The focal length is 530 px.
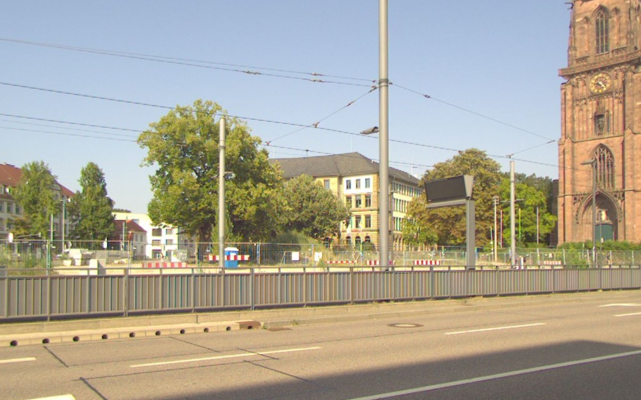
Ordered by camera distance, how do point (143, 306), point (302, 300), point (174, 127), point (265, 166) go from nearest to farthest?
point (143, 306)
point (302, 300)
point (174, 127)
point (265, 166)

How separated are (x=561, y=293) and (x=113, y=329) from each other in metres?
14.3

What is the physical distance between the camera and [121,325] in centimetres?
947

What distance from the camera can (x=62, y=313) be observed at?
966 centimetres

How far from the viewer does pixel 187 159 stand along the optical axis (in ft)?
223

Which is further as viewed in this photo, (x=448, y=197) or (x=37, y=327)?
(x=448, y=197)

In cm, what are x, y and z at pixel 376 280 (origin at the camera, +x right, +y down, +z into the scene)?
(146, 205, 1394)

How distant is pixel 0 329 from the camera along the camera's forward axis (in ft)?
28.5

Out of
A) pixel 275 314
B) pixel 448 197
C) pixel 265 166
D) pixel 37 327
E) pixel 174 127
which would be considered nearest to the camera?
pixel 37 327

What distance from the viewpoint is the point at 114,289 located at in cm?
1004

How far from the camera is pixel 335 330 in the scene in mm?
9904

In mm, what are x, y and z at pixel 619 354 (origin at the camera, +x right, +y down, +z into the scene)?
(4043, 2034, 7403)

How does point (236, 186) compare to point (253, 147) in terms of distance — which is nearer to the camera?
point (236, 186)

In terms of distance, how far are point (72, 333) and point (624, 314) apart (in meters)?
11.9

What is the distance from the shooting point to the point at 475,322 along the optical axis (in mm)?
10996

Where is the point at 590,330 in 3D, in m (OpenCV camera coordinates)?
(4.85, 2.27, 9.81)

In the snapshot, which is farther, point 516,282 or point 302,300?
point 516,282

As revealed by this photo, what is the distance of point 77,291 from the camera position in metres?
9.68

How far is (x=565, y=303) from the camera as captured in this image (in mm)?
15159

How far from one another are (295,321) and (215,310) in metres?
1.74

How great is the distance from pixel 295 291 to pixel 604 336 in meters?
6.30

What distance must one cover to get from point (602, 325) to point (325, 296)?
5821 millimetres

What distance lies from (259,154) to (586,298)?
57.7 metres
